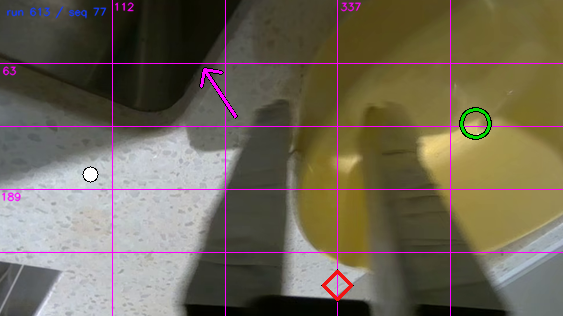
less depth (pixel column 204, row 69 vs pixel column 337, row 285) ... Pixel column 204, row 69
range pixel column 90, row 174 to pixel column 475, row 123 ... 17.5 cm
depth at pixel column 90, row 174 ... 16.0 cm
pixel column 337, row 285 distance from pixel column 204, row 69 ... 16.5 cm
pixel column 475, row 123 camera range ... 17.6 cm
